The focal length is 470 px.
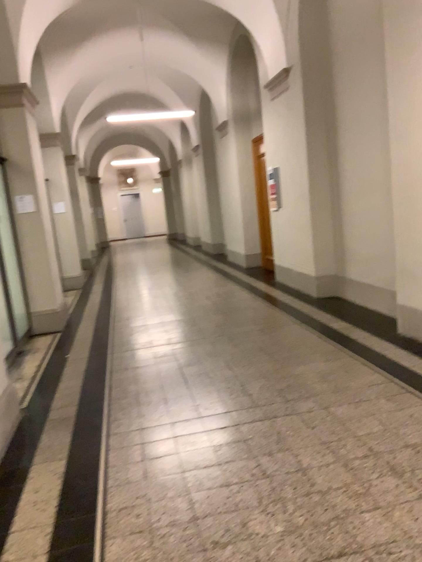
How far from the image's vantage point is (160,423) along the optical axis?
309cm

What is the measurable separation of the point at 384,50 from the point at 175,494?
403 cm

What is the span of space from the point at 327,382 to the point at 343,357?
53 cm

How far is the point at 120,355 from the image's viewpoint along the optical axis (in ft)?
15.0

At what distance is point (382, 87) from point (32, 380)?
4212 mm

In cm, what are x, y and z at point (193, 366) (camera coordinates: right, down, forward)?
(-15, 80, 411)

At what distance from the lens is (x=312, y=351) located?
419 cm

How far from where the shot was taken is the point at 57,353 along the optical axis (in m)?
4.83

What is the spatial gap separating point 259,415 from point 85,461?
3.67 ft

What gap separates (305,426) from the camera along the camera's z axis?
9.43ft

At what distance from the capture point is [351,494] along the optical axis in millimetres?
2186

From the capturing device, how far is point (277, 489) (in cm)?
227

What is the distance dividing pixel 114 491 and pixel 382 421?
5.25 feet

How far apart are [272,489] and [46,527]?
1072mm

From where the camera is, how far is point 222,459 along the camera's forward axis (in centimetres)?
260

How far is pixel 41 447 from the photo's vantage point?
2920mm

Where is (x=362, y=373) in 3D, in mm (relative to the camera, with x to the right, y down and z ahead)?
(1165, 752, 3582)

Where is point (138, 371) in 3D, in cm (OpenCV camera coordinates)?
(-63, 84, 412)
